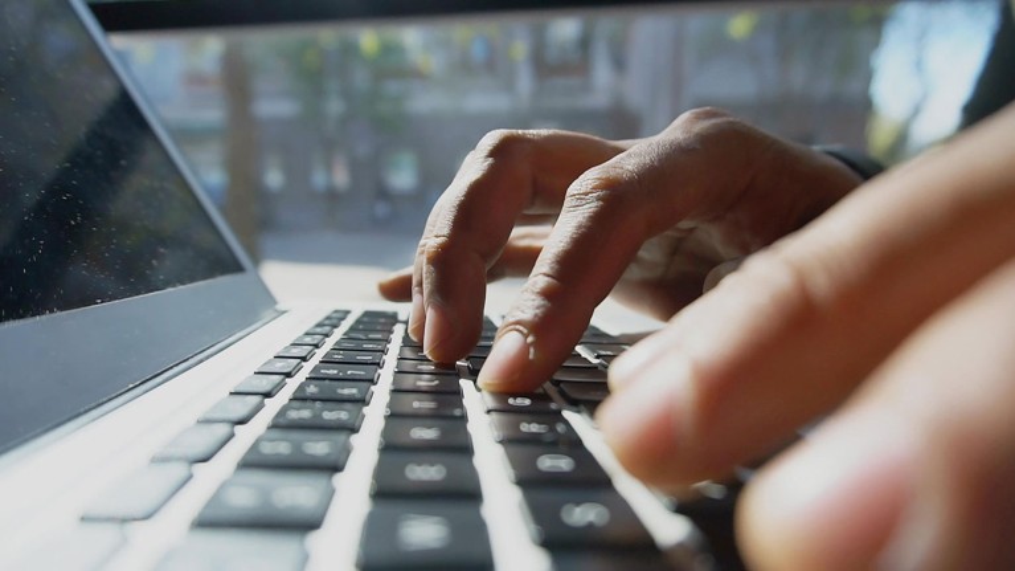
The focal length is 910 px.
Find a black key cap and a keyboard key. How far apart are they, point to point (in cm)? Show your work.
Black key cap: pixel (269, 500), depth ≈ 10.7 cm
Keyboard key: pixel (584, 519), depth ≈ 10.4 cm
Difference across the image ≈ 3.7 cm
Depth difference = 10.7 − 10.4 = 0.3 cm
Distance = √(difference across the image² + depth difference²) = √(3.7² + 0.3²) = 3.7 cm
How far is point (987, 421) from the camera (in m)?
0.085
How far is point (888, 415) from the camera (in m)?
0.088
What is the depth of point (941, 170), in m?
0.106
